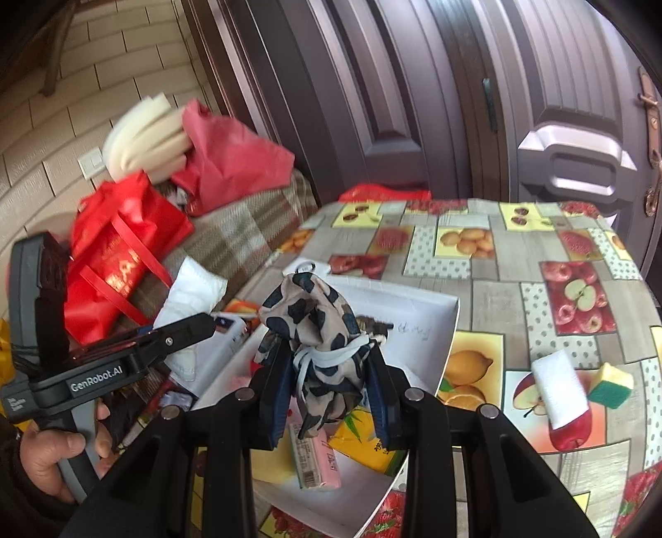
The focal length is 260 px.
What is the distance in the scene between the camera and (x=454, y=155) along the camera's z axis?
2.184 feet

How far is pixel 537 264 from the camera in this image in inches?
13.06

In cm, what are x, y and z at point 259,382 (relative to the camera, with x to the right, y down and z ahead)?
(-2.4, 3.5, 8.1)

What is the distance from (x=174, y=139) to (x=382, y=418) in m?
0.72

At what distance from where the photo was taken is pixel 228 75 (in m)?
0.60

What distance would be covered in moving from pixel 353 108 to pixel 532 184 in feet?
2.15

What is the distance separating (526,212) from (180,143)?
872 millimetres

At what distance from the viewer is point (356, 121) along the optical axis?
764mm

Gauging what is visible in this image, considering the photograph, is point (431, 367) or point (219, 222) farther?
point (219, 222)

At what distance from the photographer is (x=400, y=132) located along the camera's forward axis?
72.0 centimetres

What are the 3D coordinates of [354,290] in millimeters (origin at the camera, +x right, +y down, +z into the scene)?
(40, 16, 394)

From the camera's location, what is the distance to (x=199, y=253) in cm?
53.5

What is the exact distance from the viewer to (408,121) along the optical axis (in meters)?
0.68

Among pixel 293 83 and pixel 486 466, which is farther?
pixel 293 83

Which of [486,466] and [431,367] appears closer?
[486,466]

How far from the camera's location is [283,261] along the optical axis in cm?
56.3

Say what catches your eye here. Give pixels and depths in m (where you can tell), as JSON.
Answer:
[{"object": "yellow-green sponge", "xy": [610, 383]}, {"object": "white sponge", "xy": [559, 389]}, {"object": "pink bar", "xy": [321, 459], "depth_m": 0.187}, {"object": "yellow packet", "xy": [364, 439], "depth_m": 0.208}, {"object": "fruit-print cover", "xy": [550, 257]}]

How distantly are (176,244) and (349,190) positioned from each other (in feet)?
2.17
